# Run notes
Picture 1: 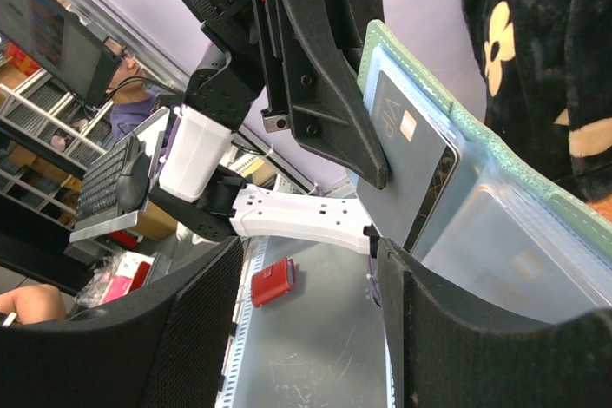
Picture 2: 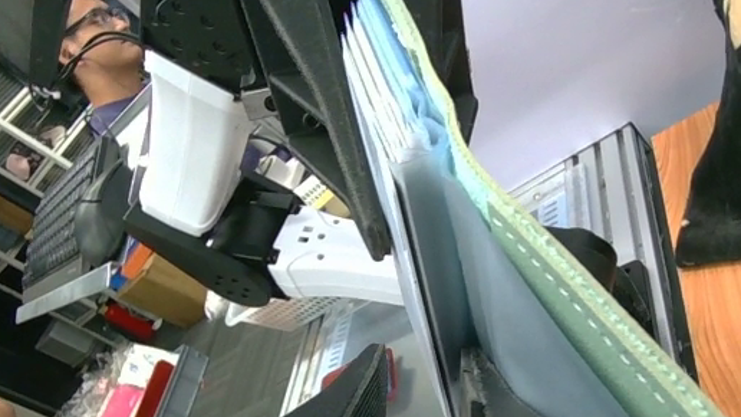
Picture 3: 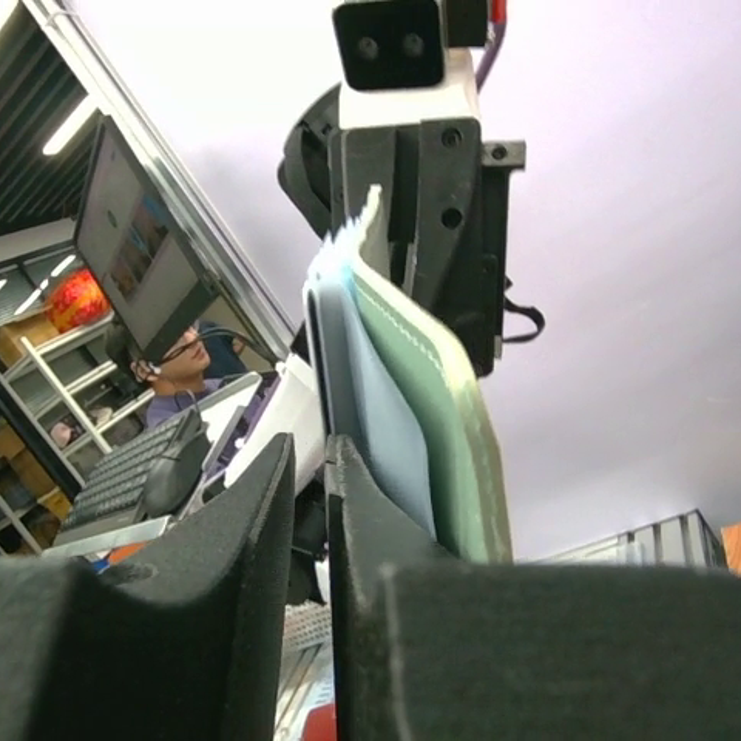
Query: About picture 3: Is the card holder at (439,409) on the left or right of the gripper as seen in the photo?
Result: right
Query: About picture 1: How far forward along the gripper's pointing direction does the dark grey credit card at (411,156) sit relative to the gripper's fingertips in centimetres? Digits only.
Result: 3.0
